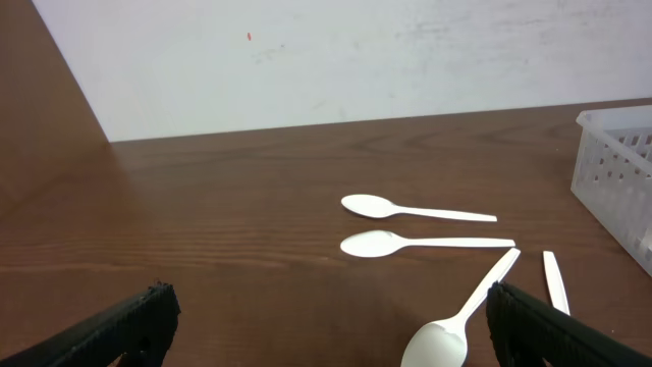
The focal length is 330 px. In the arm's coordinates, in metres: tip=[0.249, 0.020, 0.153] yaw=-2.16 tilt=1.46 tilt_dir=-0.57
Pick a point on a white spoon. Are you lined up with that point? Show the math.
White spoon: pixel (374, 244)
Where the gripper would land if lowered vertically: below the image
Gap right in the image ≈ 0.028 m
Gap up in the image ≈ 0.193 m
Image right, in the arm's axes = (cos(yaw), sin(yaw)) = (cos(-2.16), sin(-2.16)) = (-0.556, -0.831)
Image up, in the arm's axes = (-sin(yaw), cos(yaw)) = (0.831, -0.556)
Move = gap right × image right + gap up × image up = 0.028 × (-0.556, -0.831) + 0.193 × (0.831, -0.556) = (0.145, -0.131) m
Goal = tip + move = (0.249, 0.020) + (0.145, -0.131) = (0.394, -0.111) m
Length of the move = √(0.145² + (-0.131)²) = 0.195 m
Lined up (within 0.02 m)? 0.195 ≥ 0.02, so no
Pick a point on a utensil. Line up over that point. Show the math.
Utensil: pixel (438, 348)
Where the gripper would land if lowered vertically: below the image
Gap right in the image ≈ 0.063 m
Gap up in the image ≈ 0.077 m
Image right, in the arm's axes = (cos(yaw), sin(yaw)) = (cos(-2.16), sin(-2.16)) = (-0.556, -0.831)
Image up, in the arm's axes = (-sin(yaw), cos(yaw)) = (0.831, -0.556)
Move = gap right × image right + gap up × image up = 0.063 × (-0.556, -0.831) + 0.077 × (0.831, -0.556) = (0.029, -0.095) m
Goal = tip + move = (0.249, 0.020) + (0.029, -0.095) = (0.278, -0.075) m
Length of the move = √(0.029² + (-0.095)²) = 0.099 m
Lined up already (within 0.02 m)? 0.099 ≥ 0.02, so no
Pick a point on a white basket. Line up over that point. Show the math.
White basket: pixel (612, 177)
Where the gripper would land if lowered vertically: below the image
Gap right in the image ≈ 0.246 m
Gap up in the image ≈ 0.193 m
Image right, in the arm's axes = (cos(yaw), sin(yaw)) = (cos(-2.16), sin(-2.16)) = (-0.556, -0.831)
Image up, in the arm's axes = (-sin(yaw), cos(yaw)) = (0.831, -0.556)
Move = gap right × image right + gap up × image up = 0.246 × (-0.556, -0.831) + 0.193 × (0.831, -0.556) = (0.024, -0.312) m
Goal = tip + move = (0.249, 0.020) + (0.024, -0.312) = (0.273, -0.292) m
Length of the move = √(0.024² + (-0.312)²) = 0.313 m
Lined up already (within 0.02 m)? 0.313 ≥ 0.02, so no
